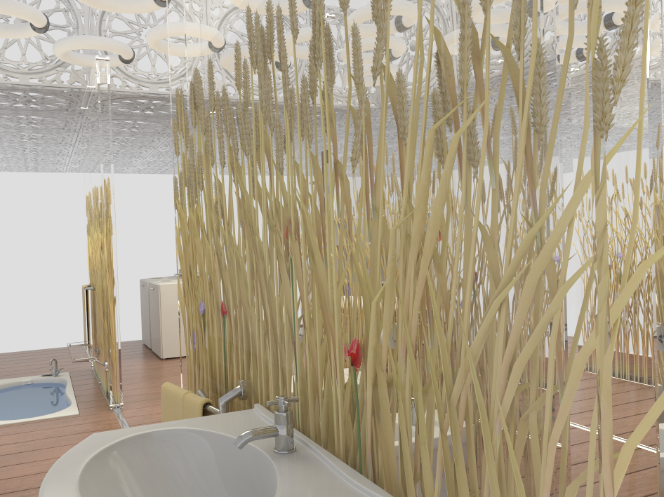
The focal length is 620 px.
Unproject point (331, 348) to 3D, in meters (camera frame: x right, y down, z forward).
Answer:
(0.00, 0.16, 1.02)

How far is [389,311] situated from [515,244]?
0.27 m

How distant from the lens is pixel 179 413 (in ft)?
5.36

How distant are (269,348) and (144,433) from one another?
0.30m

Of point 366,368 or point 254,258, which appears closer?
point 366,368

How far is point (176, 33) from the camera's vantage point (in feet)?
6.62

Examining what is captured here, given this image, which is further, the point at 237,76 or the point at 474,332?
the point at 237,76

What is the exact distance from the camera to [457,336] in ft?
2.33

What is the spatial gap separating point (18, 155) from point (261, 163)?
34.6ft

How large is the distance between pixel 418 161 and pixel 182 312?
1.50m

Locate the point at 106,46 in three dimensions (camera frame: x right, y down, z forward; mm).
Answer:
(-2041, -1828, 5635)

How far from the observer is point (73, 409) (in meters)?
4.60

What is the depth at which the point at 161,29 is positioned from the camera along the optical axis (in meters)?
5.33

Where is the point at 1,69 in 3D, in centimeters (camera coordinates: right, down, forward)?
(-318, -172, 599)

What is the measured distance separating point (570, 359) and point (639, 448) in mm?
115

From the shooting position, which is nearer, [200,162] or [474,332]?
[474,332]

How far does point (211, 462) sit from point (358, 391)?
44cm

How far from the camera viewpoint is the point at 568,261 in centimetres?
56

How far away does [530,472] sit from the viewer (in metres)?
0.61

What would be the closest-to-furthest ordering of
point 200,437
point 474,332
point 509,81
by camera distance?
point 509,81 → point 474,332 → point 200,437

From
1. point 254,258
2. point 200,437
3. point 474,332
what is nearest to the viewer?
point 474,332

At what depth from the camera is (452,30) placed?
700 mm

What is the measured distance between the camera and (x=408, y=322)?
0.81 m
